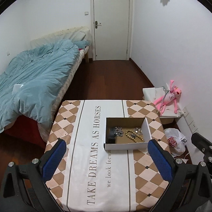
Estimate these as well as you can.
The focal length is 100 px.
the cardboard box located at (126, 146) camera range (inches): 13.6
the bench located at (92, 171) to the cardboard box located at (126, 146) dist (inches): 6.3
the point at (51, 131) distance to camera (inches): 17.3
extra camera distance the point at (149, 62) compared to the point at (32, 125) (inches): 37.3
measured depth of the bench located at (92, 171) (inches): 12.5
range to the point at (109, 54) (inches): 89.9
